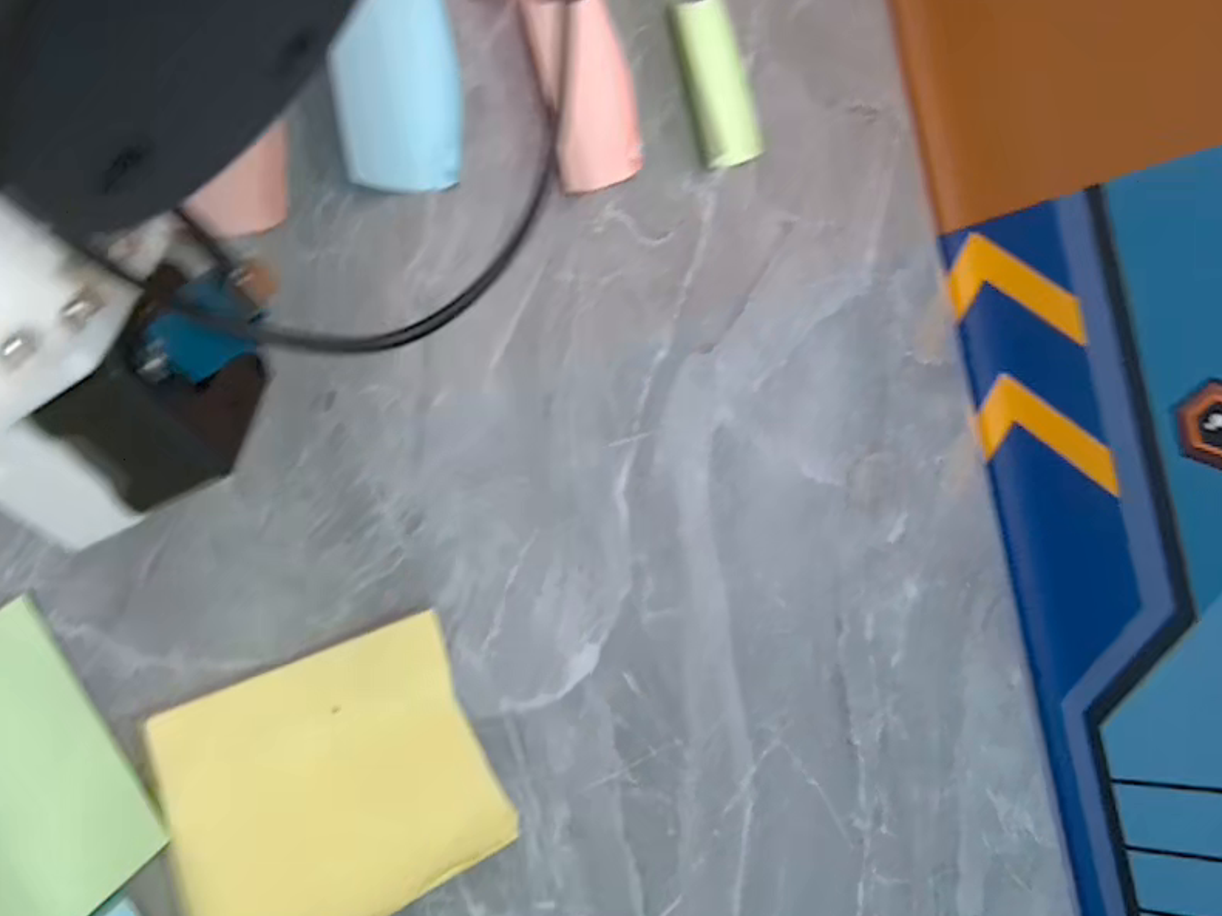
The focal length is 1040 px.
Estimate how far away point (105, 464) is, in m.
0.18
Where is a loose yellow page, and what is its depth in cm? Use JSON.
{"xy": [328, 796], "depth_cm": 32.1}
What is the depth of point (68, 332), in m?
0.18
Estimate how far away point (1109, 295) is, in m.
0.59
